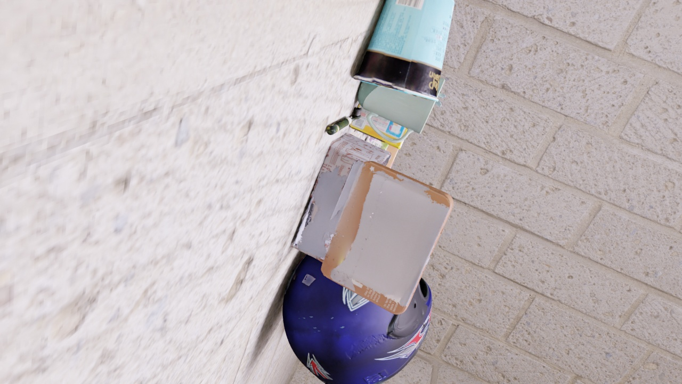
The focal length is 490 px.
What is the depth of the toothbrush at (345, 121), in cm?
66.8
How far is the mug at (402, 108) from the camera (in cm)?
71.0
